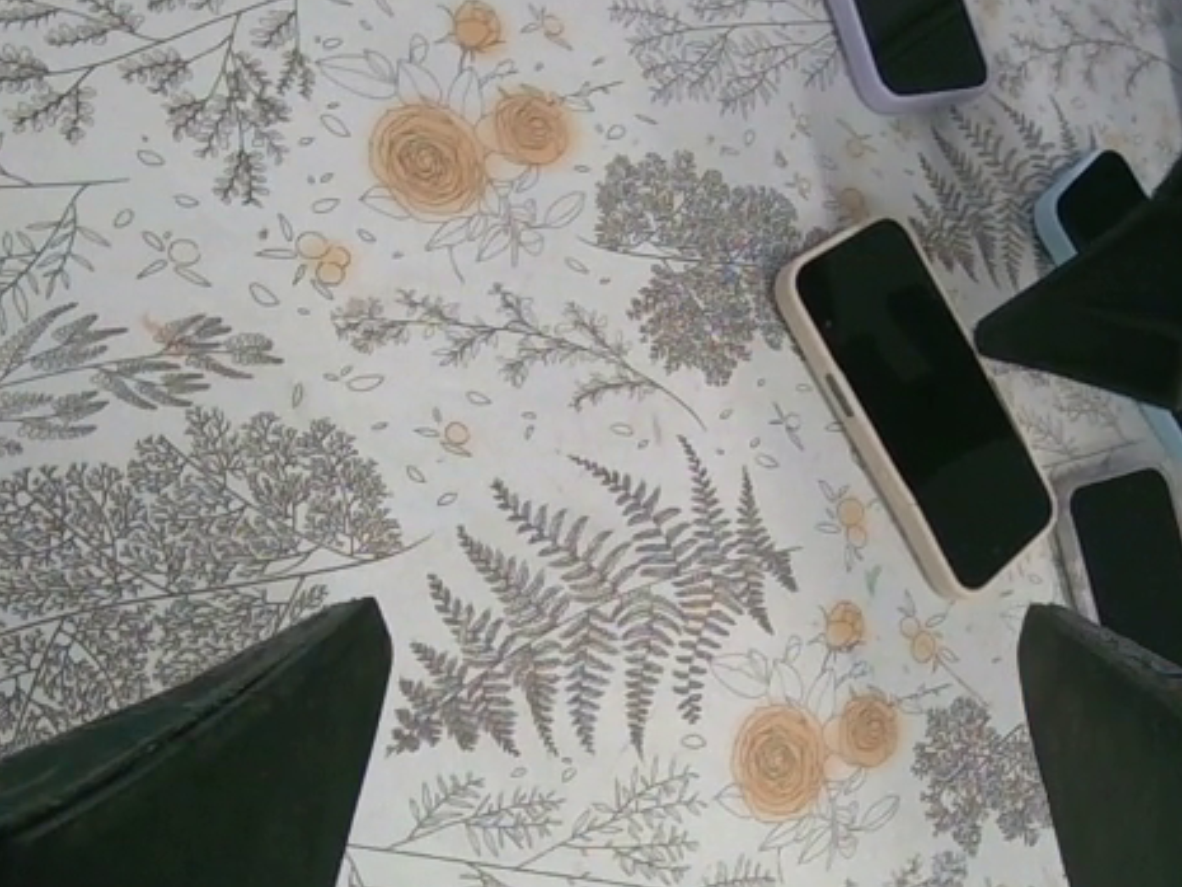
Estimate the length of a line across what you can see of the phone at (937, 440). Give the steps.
True span ≈ 14.7 cm
Edge pixels: (828, 243), (1007, 565)
Span in the image = √((1007 − 828)² + (565 − 243)²) = 368 px
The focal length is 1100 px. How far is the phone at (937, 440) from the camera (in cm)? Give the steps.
Depth = focal length × true span ÷ span in the image = 1100 × 14.7 ÷ 368 = 43.9 cm
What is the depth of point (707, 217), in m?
0.41
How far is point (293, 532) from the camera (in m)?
0.32
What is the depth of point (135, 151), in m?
0.31
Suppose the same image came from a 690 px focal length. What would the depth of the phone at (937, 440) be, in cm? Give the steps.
Depth = focal length × true span ÷ span in the image = 690 × 14.7 ÷ 368 = 27.6 cm
